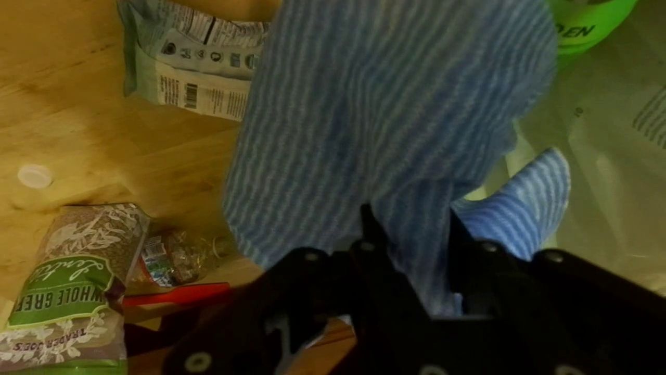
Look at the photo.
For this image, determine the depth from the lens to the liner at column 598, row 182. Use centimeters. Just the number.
24.5
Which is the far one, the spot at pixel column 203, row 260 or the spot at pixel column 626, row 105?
spot at pixel column 203, row 260
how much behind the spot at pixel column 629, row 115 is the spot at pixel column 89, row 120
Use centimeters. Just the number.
13.6
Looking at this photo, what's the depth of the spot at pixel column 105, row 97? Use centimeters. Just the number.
33.9
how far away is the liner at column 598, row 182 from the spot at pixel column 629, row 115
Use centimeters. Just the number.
4.7
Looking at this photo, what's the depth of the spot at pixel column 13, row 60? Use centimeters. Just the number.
30.5
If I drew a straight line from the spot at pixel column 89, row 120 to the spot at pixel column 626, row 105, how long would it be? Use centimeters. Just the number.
41.4
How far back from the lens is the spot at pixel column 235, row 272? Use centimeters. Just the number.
54.9
